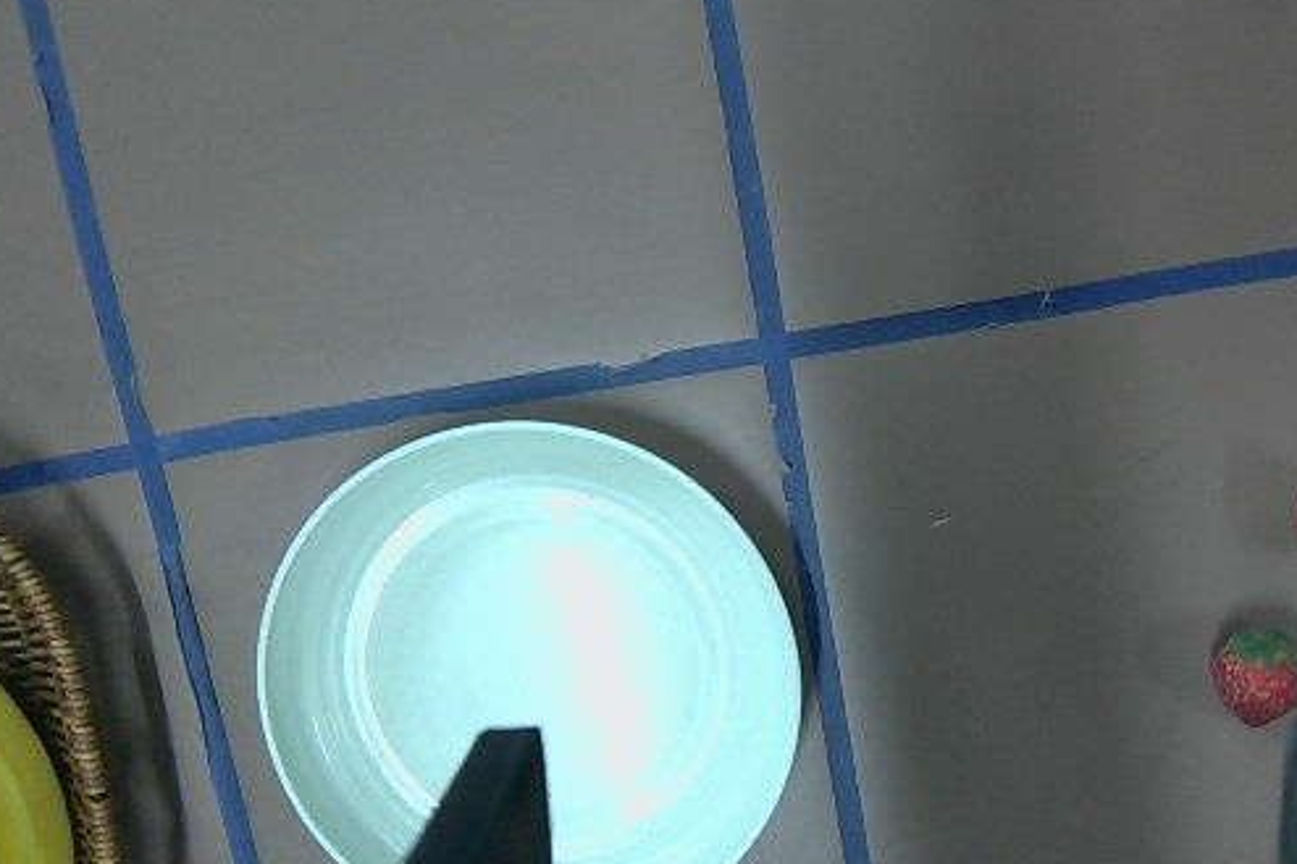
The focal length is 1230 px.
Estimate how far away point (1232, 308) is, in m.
0.440
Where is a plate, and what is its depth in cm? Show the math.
Location: (508, 571)
Endpoints: (276, 575), (788, 771)
Apparent size = √((788 - 276)² + (771 - 575)²) = 548 px
Actual size ≈ 19.8 cm
Distance = focal length · actual size / apparent size = 1230 · 19.8 / 548 = 44.4 cm
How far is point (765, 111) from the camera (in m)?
0.430
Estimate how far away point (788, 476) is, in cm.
45.4
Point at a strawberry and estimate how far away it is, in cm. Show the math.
Location: (1256, 668)
Endpoints: (1229, 641), (1294, 706)
Apparent size = √((1294 - 1229)² + (706 - 641)²) = 92 px
Actual size ≈ 3.1 cm
Distance = focal length · actual size / apparent size = 1230 · 3.1 / 92 = 41.4 cm
